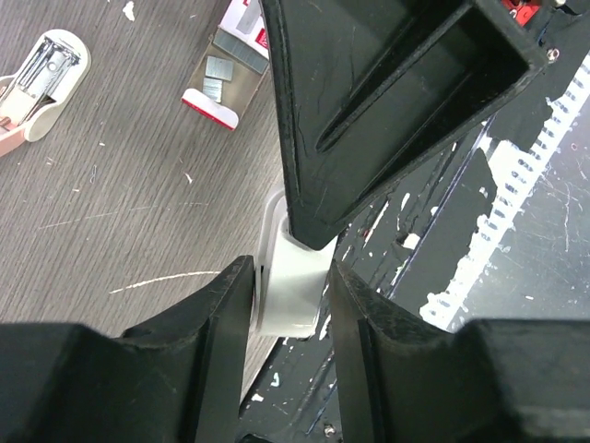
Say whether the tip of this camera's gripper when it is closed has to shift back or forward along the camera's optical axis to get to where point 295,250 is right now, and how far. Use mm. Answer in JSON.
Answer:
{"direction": "back", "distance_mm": 23}

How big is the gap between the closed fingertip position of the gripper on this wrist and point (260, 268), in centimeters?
1.7

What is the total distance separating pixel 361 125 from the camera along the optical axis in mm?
99

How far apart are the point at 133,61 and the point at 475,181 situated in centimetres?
26.2

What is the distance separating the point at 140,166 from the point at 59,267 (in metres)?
0.088

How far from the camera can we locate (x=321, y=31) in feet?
0.287

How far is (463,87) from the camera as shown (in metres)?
0.092

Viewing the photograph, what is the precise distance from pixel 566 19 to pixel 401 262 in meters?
0.222

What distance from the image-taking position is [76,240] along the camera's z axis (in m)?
0.240

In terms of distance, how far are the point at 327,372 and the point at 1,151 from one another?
0.269m

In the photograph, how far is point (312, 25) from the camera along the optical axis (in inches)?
3.40

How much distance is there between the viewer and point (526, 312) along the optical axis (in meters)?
0.326

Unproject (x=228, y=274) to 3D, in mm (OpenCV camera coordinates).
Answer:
(-22, 17, 119)

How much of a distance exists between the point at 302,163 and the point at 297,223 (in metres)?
0.020

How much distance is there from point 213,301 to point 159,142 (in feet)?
0.571

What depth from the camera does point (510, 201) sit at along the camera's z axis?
0.298 m

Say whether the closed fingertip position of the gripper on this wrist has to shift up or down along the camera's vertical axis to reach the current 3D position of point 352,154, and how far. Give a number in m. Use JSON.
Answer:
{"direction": "up", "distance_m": 0.036}

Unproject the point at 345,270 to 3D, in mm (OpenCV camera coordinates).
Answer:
(17, 17, 125)

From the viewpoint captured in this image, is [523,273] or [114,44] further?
[523,273]

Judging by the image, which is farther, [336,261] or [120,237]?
[120,237]

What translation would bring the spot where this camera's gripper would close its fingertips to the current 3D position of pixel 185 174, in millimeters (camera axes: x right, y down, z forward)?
(-72, -49, 96)

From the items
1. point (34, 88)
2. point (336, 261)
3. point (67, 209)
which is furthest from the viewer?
point (67, 209)

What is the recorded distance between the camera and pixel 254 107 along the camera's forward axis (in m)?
0.245

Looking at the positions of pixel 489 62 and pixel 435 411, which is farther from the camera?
pixel 489 62

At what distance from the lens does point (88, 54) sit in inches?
8.39

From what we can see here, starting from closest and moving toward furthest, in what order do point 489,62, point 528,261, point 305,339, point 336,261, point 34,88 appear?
point 489,62, point 336,261, point 34,88, point 305,339, point 528,261

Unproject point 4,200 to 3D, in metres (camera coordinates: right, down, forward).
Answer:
(-0.184, -0.014, 0.226)
